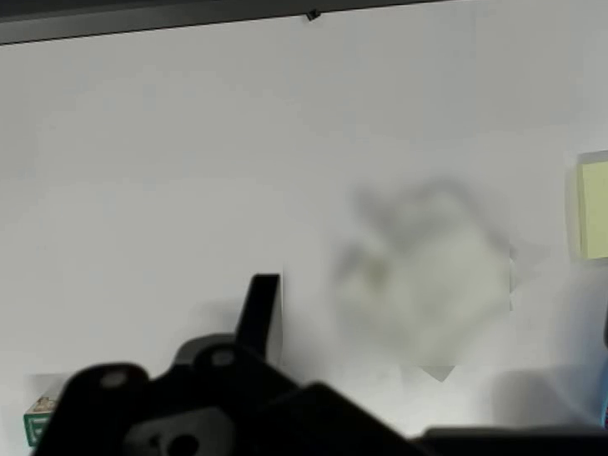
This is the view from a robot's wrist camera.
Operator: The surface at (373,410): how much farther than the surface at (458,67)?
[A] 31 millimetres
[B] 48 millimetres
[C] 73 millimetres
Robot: C
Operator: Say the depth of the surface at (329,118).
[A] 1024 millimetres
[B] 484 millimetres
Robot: B
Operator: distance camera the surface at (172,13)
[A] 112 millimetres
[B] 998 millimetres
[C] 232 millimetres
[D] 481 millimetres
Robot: D
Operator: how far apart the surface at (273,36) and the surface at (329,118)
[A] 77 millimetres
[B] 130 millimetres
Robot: A
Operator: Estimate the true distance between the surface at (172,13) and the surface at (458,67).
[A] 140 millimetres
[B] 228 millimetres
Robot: B
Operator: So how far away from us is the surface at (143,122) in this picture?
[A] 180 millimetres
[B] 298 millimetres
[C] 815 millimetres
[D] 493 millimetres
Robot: D
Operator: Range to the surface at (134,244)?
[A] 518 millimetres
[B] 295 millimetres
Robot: A
